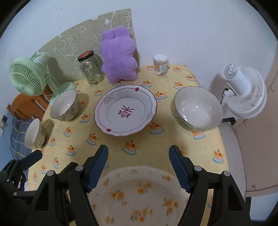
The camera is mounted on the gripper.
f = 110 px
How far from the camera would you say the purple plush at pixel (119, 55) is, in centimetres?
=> It's roughly 31.6 centimetres from the lens.
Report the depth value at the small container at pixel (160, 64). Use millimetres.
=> 354 millimetres.
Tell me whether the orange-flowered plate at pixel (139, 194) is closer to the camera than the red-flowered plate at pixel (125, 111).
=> Yes
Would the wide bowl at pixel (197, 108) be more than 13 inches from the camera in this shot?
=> No
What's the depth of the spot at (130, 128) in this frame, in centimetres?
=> Estimated at 27.9 centimetres.
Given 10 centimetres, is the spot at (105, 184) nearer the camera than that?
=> No
